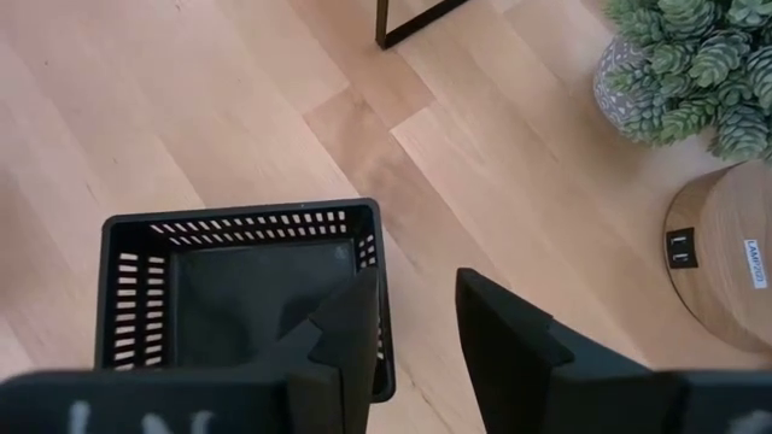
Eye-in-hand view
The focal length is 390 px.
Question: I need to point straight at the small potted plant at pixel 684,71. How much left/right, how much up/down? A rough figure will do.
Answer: Right: 163 mm, up: 57 mm

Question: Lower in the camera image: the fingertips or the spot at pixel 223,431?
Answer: The spot at pixel 223,431

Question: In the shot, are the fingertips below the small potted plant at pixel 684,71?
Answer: Yes

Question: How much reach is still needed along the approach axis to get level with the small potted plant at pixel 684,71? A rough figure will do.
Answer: 145 mm

